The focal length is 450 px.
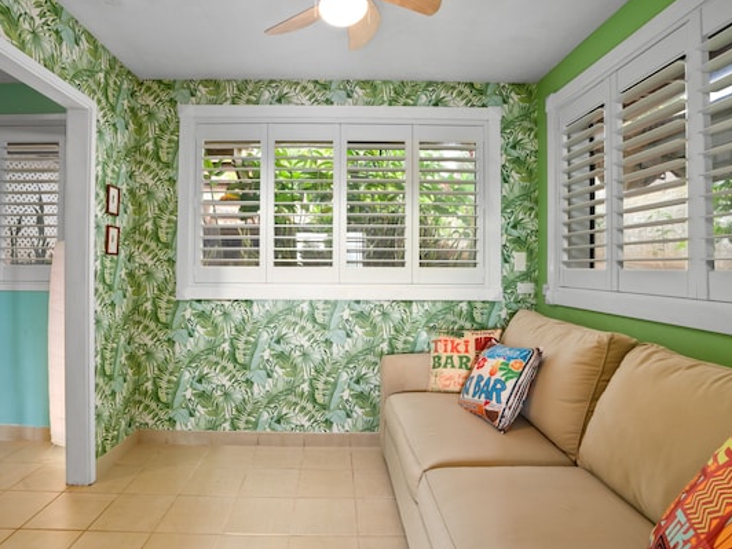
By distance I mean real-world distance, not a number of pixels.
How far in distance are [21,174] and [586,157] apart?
396 cm

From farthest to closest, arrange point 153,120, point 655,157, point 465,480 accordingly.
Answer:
point 153,120, point 655,157, point 465,480

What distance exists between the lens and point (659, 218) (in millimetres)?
2194

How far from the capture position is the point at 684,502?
1.16 metres

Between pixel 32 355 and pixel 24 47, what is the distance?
226 centimetres

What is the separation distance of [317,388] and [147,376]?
4.02 feet

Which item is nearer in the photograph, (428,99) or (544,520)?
(544,520)

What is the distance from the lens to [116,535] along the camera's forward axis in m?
2.13

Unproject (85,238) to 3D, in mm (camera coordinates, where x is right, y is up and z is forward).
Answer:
(-1653, 211, 2582)

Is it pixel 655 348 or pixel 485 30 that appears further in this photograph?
pixel 485 30

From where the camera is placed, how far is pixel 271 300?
3.24m

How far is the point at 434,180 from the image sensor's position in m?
3.28

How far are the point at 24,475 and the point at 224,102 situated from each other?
277cm

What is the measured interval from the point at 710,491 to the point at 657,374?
590 millimetres

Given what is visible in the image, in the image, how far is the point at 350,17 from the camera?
5.49 ft

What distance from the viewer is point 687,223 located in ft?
6.65

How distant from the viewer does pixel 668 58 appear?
82.5 inches

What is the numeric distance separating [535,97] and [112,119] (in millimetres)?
2954

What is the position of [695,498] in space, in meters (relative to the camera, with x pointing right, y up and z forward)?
(0.78, -0.53, 1.13)

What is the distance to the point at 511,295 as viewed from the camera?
11.1 feet

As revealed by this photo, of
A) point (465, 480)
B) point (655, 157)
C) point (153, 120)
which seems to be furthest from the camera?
point (153, 120)

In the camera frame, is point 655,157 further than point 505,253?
No

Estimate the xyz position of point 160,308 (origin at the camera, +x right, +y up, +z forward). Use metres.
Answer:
(-1.49, -0.25, 3.21)
